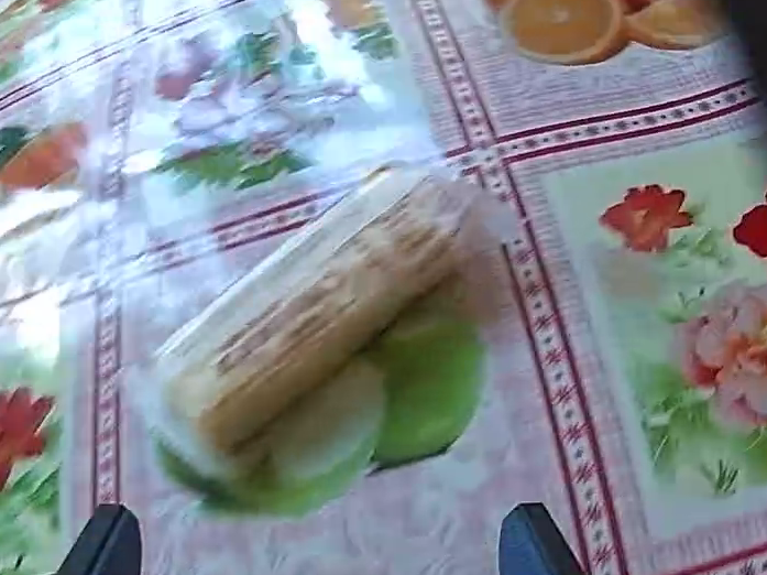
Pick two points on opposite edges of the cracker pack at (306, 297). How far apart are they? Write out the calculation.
Actual size ≈ 3.3 cm
Edges: (270, 255), (354, 352)
Size in the image = sqrt((354 - 270)^2 + (352 - 255)^2) = 128 px
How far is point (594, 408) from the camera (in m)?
0.144
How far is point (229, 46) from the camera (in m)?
0.236
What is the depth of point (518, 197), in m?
0.171
